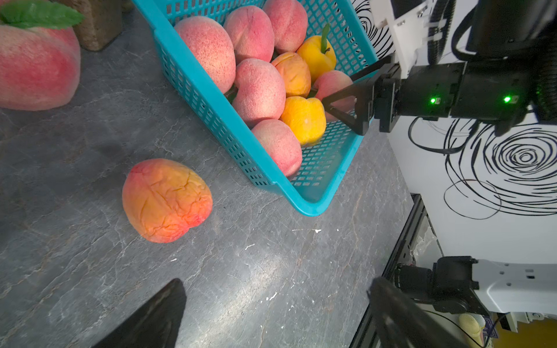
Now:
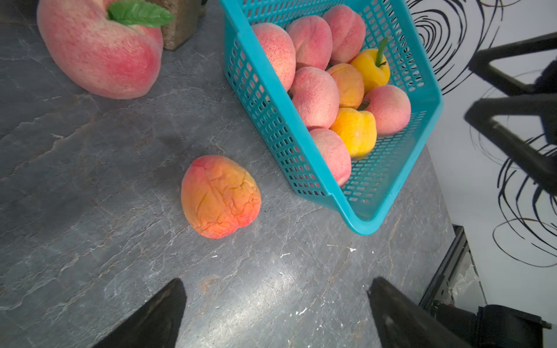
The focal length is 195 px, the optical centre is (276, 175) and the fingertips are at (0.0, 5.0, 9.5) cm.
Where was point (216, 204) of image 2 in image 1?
[159, 208]
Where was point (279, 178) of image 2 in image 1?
[236, 172]
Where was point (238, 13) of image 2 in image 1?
[154, 10]
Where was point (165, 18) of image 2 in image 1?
[73, 17]
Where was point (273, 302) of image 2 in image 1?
[241, 293]
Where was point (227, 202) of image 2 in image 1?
[171, 204]
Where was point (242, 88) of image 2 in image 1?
[182, 86]
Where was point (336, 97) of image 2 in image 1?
[281, 87]
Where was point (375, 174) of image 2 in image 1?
[327, 157]
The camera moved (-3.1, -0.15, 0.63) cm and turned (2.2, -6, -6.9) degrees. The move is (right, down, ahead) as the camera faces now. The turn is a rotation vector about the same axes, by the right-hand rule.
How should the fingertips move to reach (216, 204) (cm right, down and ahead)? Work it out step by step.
Match in image 1: (159, 208)
Lens distortion: small
With the camera's turn undone = (159, 208) rotated by (-2.2, 6, 6.9) degrees = (181, 201)
Disparity in x = 181 - 216 = -35 px
Pixels from centre = 181 - 276 = -95 px
Depth = (focal length × move right - pixels from centre × move ahead) / disparity = (195 × (-3.1) - (-95) × 0.63) / (-35) = (-604.5 - (-59.85)) / (-35) = -544.65 / (-35) = 15.6 cm
Right of the camera ≈ -4.8 cm
Down from the camera ≈ 2.1 cm
From the fingertips = (right, down, depth) - fingertips = (-4.8, 2.1, 15.6) - (0.0, 5.0, 9.5) = (-4.8, -2.9, 6.1) cm
Would the fingertips close on that exact spot? no
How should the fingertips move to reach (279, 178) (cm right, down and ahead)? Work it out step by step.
Match in image 1: (236, 172)
Lens distortion: small
With the camera's turn undone = (236, 172) rotated by (-2.2, 6, 6.9) degrees = (257, 176)
Disparity in x = 257 - 279 = -22 px
Pixels from centre = 257 - 276 = -19 px
Depth = (focal length × move right - pixels from centre × move ahead) / disparity = (195 × (-3.1) - (-19) × 0.63) / (-22) = (-604.5 - (-11.97)) / (-22) = -592.53 / (-22) = 26.9 cm
Right of the camera = (x - centre x) × depth / focal length = (279 - 276) × 26.9 / 195 = 0.4 cm
Down from the camera = (y - centre y) × depth / focal length = (178 - 175) × 26.9 / 195 = 0.4 cm
From the fingertips = (right, down, depth) - fingertips = (0.4, 0.4, 26.9) - (0.0, 5.0, 9.5) = (0.4, -4.6, 17.4) cm
Would the fingertips close on that exact spot? no
